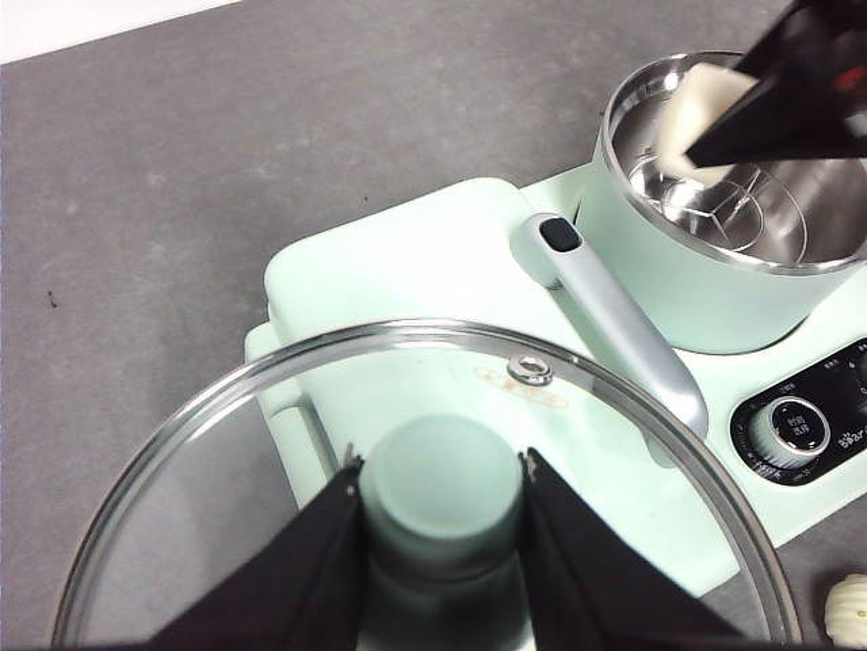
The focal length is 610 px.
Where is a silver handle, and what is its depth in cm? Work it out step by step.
Pixel: (549, 247)
Endpoints: (526, 220), (704, 436)
Size in pixels = sqrt((704 - 526)^2 + (436 - 220)^2) = 280 px
True size ≈ 13.6 cm
Depth = focal length * true size / size in pixels = 610 * 13.6 / 280 = 29.6 cm
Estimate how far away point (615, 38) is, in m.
0.596
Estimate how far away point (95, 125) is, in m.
0.517
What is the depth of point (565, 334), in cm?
32.4
